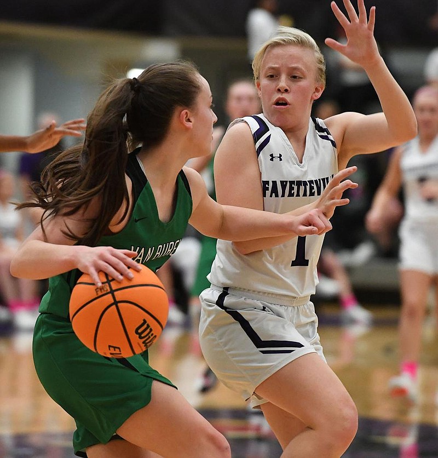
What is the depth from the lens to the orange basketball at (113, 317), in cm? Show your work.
Edges: (68, 310), (169, 310)
True size across the view ~ 30.1 cm
Apparent size = 169 - 68 = 101 px
Focal length ~ 1600 px
Depth = focal length * true size / apparent size = 1600 * 30.1 / 101 = 476.8 cm
